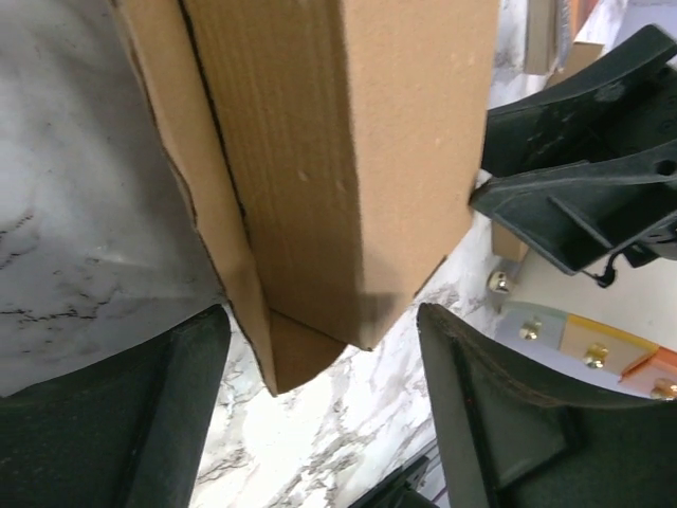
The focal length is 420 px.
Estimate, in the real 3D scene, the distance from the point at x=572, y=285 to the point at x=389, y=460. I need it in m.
0.272
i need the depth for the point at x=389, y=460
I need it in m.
0.434
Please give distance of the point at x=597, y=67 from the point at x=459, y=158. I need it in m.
0.119
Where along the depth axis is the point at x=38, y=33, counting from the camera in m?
0.088
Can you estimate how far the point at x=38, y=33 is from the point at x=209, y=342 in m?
0.087
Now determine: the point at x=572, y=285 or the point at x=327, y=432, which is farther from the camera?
point at x=572, y=285
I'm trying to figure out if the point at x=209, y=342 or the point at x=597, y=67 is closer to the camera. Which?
point at x=209, y=342
